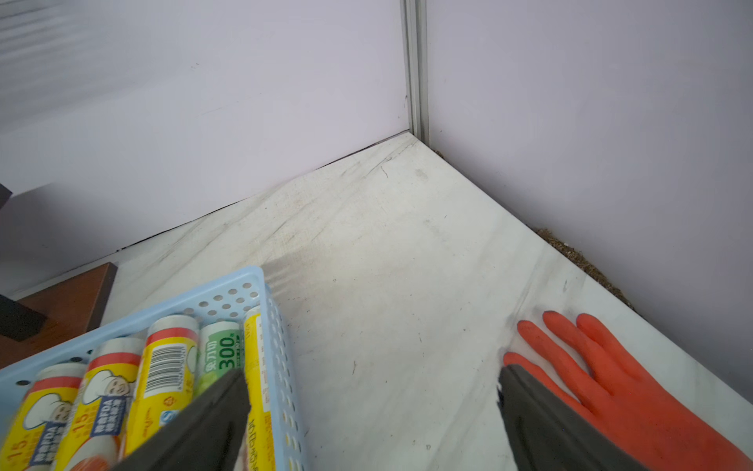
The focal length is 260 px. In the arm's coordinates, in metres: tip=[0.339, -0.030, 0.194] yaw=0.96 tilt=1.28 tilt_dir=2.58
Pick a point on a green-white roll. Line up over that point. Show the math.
Green-white roll: pixel (220, 346)
Where the gripper would land: (412, 462)
Gap right in the picture ≈ -0.176 m
Gap up in the picture ≈ 0.079 m
Picture right, in the arm's axes = (cos(yaw), sin(yaw)) = (cos(0.96), sin(0.96)) = (0.574, 0.819)
Picture up, in the arm's axes = (-sin(yaw), cos(yaw)) = (-0.819, 0.574)
Move = gap right × picture right + gap up × picture up = -0.176 × (0.574, 0.819) + 0.079 × (-0.819, 0.574) = (-0.166, -0.099) m
Goal = tip + move = (0.339, -0.030) + (-0.166, -0.099) = (0.173, -0.129) m
Distance to move = √((-0.166)² + (-0.099)²) = 0.193 m
Already lined up (within 0.02 m)? 0.193 ≥ 0.02, so no
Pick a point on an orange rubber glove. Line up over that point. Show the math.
Orange rubber glove: pixel (611, 380)
Where the gripper would land: (412, 462)
Gap right in the picture ≈ 0.170 m
Gap up in the picture ≈ 0.045 m
Picture right, in the arm's axes = (cos(yaw), sin(yaw)) = (cos(0.96), sin(0.96)) = (0.574, 0.819)
Picture up, in the arm's axes = (-sin(yaw), cos(yaw)) = (-0.819, 0.574)
Move = gap right × picture right + gap up × picture up = 0.170 × (0.574, 0.819) + 0.045 × (-0.819, 0.574) = (0.061, 0.165) m
Goal = tip + move = (0.339, -0.030) + (0.061, 0.165) = (0.400, 0.135) m
Distance to move = √(0.061² + 0.165²) = 0.176 m
Already lined up (within 0.02 m)? 0.176 ≥ 0.02, so no
